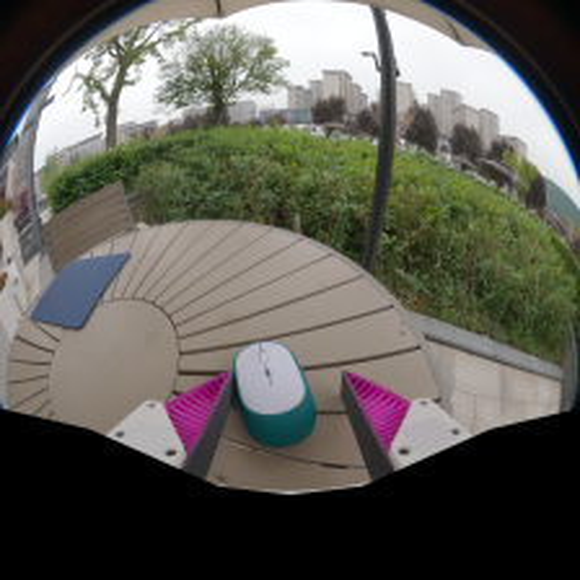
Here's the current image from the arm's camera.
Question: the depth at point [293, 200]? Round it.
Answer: Roughly 60 inches.

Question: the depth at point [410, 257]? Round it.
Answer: Roughly 51 inches.

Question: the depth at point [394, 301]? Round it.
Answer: Roughly 11 inches.

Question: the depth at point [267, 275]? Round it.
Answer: Roughly 13 inches.

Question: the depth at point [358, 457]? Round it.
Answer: Roughly 6 inches.

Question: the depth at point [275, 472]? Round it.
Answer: Roughly 5 inches.

